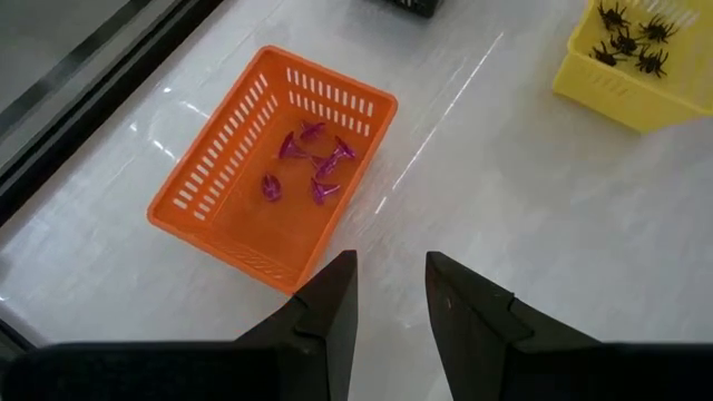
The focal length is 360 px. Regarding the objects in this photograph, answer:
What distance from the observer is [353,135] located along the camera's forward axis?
0.301 meters

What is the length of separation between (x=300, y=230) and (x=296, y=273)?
0.116 ft

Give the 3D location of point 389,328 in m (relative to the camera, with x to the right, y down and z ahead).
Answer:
(0.022, 0.090, 0.263)

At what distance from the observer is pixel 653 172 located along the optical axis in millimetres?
299

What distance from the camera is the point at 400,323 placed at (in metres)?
0.264

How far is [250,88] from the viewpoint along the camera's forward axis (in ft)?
0.886

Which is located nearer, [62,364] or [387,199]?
[62,364]

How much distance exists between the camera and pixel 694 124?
1.023ft

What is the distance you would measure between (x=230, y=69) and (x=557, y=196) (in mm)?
307

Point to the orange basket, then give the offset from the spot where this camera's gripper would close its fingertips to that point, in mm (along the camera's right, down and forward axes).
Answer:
(213, 189), offset (-122, -30, 165)

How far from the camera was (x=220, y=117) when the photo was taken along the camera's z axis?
0.252 m

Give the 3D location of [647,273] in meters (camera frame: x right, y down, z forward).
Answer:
(0.221, 0.053, 0.274)

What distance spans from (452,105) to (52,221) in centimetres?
34.7

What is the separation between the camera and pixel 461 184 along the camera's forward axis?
0.971 feet

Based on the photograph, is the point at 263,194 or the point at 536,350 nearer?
the point at 536,350

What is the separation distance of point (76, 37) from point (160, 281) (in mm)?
1678

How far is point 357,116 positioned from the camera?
28.5 centimetres

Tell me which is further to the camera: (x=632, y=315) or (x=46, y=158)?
(x=46, y=158)
